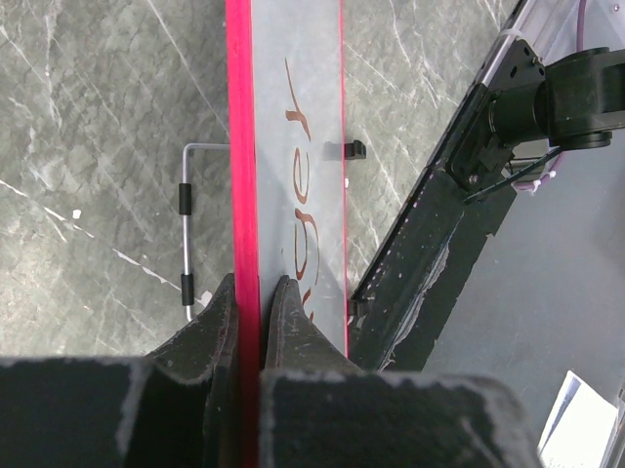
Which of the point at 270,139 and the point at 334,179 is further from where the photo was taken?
the point at 334,179

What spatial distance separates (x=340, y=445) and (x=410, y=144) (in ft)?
1.485

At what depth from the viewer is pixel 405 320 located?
465 millimetres

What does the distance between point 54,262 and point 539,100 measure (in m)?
0.486

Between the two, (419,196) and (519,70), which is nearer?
(419,196)

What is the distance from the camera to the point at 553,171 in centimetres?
56.1

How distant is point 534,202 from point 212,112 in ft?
1.410

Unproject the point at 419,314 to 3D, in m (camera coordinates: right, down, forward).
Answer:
(0.117, 0.089, 0.472)

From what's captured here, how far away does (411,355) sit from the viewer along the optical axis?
0.469 metres

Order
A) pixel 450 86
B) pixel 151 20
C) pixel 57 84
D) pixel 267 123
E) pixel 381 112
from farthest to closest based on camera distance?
pixel 450 86 > pixel 381 112 > pixel 151 20 > pixel 57 84 > pixel 267 123

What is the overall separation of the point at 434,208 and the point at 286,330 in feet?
1.338

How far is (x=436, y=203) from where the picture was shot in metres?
0.480

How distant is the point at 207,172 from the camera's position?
1.171 feet

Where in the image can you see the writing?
(298, 185)

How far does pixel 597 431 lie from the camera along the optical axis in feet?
2.136

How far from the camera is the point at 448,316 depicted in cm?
49.5

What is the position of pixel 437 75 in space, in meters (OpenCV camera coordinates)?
(0.137, -0.175, 0.476)

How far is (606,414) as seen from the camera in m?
0.663
